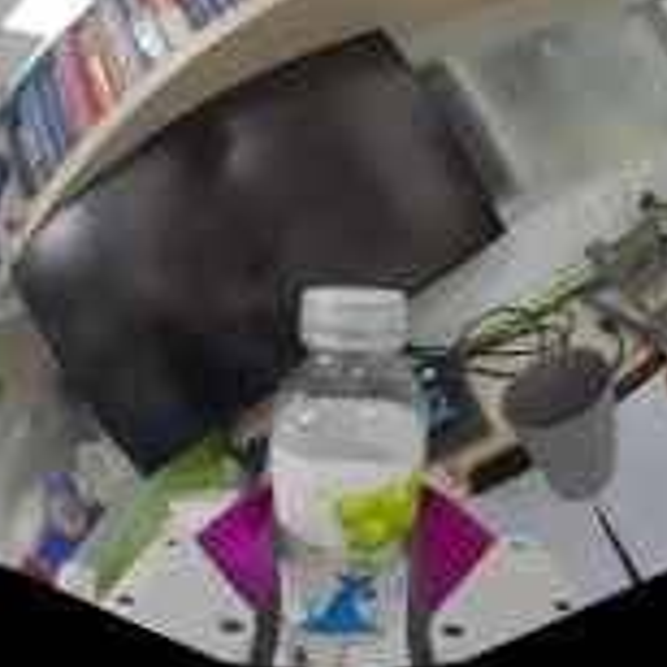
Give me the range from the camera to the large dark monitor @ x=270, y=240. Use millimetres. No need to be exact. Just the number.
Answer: 391
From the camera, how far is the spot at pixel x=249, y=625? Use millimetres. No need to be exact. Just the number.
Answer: 60
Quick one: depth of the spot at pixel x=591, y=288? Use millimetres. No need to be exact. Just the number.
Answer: 478
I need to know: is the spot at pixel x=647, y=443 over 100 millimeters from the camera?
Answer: Yes
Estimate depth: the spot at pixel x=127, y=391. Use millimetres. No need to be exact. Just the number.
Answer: 387
